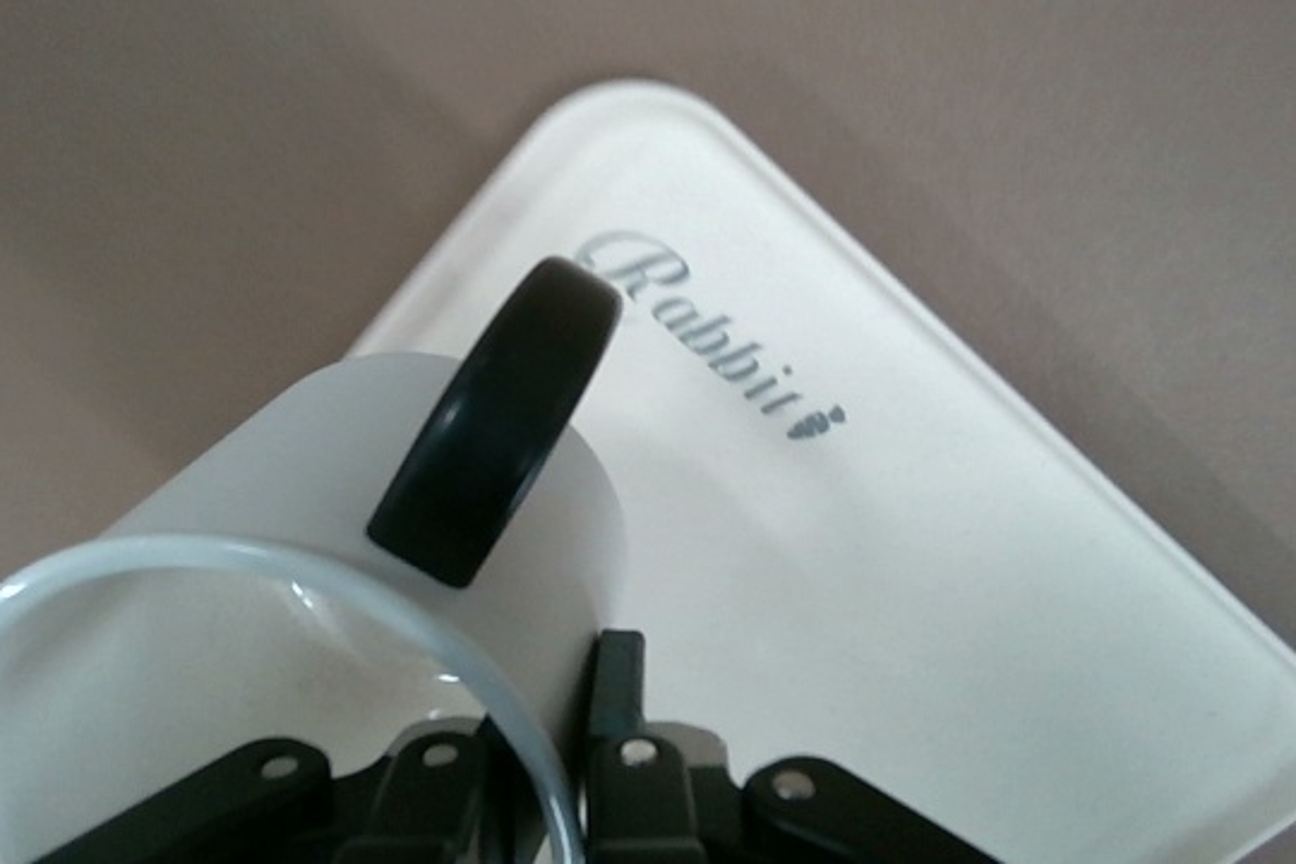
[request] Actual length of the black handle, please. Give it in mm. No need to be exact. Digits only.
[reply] 44
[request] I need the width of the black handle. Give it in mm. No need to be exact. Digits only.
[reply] 15
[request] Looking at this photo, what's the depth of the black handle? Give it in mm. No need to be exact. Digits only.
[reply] 114
